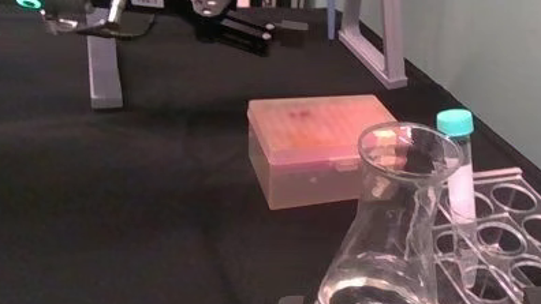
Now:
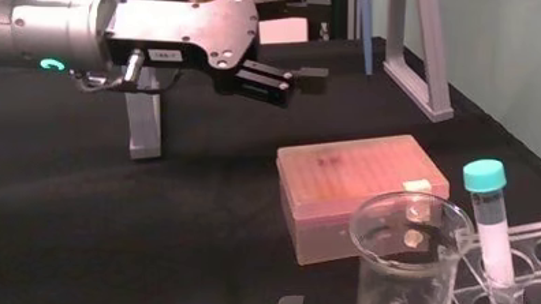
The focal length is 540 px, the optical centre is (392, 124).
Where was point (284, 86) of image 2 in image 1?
[267, 36]
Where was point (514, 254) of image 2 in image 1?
[476, 195]
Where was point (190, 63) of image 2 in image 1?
[171, 10]
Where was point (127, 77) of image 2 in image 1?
[111, 18]
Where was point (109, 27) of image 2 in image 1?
out of view
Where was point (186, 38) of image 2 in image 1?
out of view
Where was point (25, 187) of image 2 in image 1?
out of view
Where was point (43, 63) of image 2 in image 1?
out of view
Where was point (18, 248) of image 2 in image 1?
out of view
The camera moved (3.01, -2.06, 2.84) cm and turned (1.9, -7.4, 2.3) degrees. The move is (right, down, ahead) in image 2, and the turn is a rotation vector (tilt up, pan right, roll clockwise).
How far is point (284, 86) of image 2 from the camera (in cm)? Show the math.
Match in image 1: (267, 36)
Lens distortion: small
Without the rotation = (267, 36) rotated by (-1.9, 7.4, -2.3) degrees = (336, 60)
Shift in x = 336 - 284 = 52 px
Pixels from centre = 336 - 392 = -56 px
Depth = (focal length · move right - pixels from centre · move ahead) / shift = (540 · 3.01 - (-56) · 2.84) / 52 = (1625.4 - (-159.04)) / 52 = 1784.44 / 52 = 34.3 cm
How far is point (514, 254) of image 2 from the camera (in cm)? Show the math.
Match in image 1: (476, 195)
Lens distortion: small
Without the rotation = (476, 195) rotated by (-1.9, 7.4, -2.3) degrees = (553, 211)
Shift in y = 211 - 254 = -43 px
Pixels from centre = 211 - 124 = 87 px
Depth = (focal length · move down - pixels from centre · move ahead) / shift = (540 · (-2.06) - 87 · 2.84) / (-43) = (-1112.4 - 247.08) / (-43) = -1359.48 / (-43) = 31.6 cm
